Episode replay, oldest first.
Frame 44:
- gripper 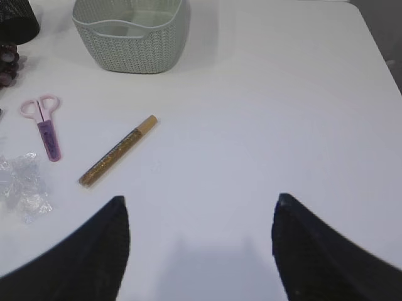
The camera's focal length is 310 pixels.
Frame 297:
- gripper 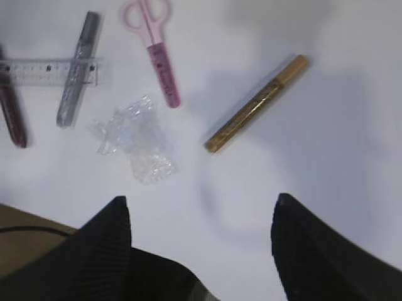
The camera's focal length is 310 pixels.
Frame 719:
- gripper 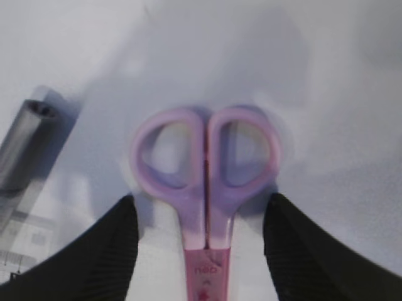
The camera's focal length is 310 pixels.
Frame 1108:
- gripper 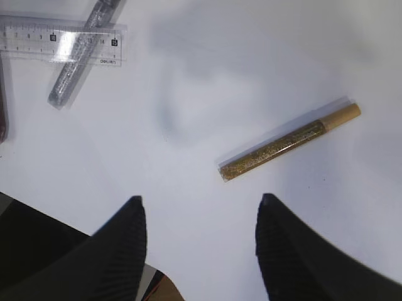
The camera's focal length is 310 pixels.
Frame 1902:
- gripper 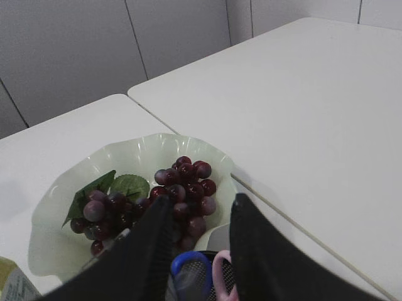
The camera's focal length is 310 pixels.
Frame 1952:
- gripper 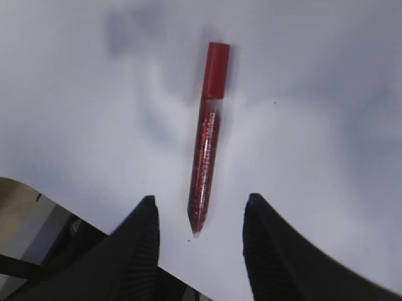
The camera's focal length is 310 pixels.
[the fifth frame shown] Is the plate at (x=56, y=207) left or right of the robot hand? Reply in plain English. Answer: left
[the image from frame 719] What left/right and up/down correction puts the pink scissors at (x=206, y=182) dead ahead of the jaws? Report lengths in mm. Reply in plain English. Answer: Shift 3 millimeters to the right and 12 millimeters up.
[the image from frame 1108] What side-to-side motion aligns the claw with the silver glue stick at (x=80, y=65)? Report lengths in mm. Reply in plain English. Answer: It comes to 97 millimeters to the left.
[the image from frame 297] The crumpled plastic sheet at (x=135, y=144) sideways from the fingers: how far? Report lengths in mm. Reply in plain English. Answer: 64 millimeters to the left.
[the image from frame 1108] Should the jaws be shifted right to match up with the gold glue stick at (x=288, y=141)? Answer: Yes
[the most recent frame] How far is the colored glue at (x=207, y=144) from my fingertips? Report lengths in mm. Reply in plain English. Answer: Approximately 77 millimeters.
